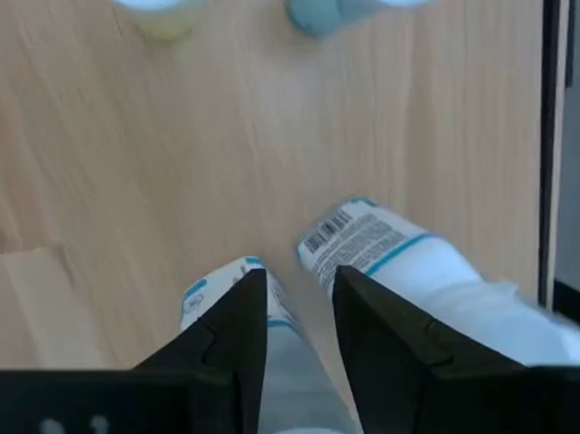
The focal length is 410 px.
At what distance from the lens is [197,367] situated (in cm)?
5.7

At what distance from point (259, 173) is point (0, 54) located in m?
0.184

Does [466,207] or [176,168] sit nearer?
[176,168]

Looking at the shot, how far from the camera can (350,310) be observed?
89 millimetres

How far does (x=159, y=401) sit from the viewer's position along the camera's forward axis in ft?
0.112

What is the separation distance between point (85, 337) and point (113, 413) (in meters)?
0.314

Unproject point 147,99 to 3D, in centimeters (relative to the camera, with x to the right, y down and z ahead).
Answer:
(-9.7, -8.0, 27.0)

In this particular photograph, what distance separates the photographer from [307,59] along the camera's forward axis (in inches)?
11.38

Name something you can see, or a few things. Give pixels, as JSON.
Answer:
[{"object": "blue-printed label", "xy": [214, 299]}, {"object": "like bottle", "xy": [410, 264]}]

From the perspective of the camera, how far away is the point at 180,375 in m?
0.034

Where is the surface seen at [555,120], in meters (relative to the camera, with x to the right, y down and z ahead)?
(0.212, -0.078, 0.340)

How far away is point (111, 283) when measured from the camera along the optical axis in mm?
298

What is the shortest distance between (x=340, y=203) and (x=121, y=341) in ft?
0.664

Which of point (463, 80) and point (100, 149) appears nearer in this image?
point (100, 149)

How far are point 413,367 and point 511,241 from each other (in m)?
0.356

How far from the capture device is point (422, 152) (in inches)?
12.99

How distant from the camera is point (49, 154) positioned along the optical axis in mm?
264

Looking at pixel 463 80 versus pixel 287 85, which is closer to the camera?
pixel 287 85
